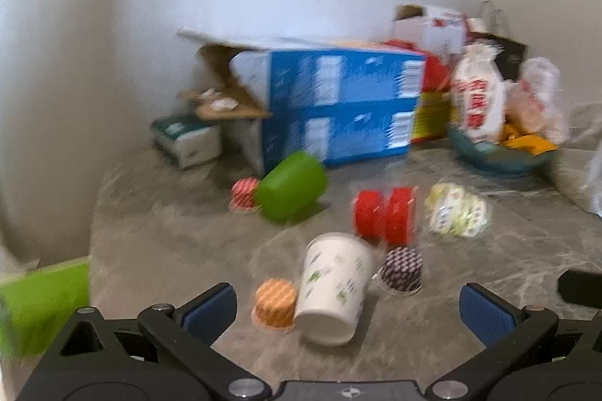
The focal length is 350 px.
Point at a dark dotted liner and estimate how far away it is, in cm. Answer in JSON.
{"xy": [400, 267], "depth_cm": 34.0}
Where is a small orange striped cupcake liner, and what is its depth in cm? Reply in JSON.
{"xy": [275, 302], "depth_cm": 28.6}
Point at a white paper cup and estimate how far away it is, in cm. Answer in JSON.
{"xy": [334, 288], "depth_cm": 27.1}
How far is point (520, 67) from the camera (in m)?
0.91
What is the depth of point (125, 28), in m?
0.48
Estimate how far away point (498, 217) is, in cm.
48.7
